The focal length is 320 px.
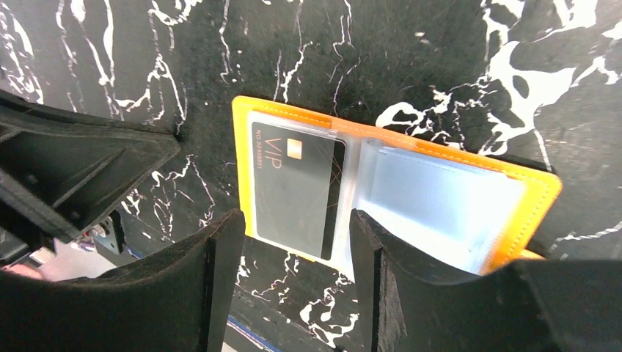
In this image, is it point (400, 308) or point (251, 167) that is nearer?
point (400, 308)

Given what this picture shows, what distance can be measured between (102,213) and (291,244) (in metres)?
0.115

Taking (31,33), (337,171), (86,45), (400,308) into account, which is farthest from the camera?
(31,33)

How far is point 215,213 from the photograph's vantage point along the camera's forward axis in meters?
0.248

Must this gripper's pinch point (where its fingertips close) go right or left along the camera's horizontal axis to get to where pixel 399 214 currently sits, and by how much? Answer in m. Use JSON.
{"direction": "right", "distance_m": 0.052}

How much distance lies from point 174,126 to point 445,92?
17.4cm

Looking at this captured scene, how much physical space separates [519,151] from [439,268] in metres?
0.083

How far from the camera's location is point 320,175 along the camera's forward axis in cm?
17.2

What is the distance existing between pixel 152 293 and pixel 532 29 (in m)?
0.139

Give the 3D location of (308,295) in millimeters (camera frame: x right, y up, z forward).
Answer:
(-2, -90, 246)

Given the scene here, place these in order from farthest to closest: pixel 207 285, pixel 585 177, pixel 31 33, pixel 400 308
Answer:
1. pixel 31 33
2. pixel 585 177
3. pixel 207 285
4. pixel 400 308

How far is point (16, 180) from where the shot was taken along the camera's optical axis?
0.150m

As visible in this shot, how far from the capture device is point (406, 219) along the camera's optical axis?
0.522 ft

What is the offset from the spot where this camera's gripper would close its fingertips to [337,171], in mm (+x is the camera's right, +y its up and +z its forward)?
(21, 21, 16)

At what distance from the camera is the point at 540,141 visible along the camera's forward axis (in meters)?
0.125

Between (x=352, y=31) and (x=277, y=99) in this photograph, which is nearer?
(x=352, y=31)

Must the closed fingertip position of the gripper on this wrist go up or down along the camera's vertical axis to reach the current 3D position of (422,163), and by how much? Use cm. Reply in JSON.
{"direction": "up", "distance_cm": 2.5}

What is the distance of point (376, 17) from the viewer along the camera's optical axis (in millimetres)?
129

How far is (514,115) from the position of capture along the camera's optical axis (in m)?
0.124

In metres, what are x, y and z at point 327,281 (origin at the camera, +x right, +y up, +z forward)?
(0.011, -0.073, 0.227)

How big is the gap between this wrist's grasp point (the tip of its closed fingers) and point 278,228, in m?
0.061

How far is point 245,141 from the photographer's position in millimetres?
185

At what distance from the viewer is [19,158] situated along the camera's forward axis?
6.05 inches

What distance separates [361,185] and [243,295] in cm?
19.0

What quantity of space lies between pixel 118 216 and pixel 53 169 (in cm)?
18.8

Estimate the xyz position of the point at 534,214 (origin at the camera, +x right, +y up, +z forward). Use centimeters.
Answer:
(9.5, -1.5, 13.4)

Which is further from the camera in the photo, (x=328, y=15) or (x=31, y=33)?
(x=31, y=33)
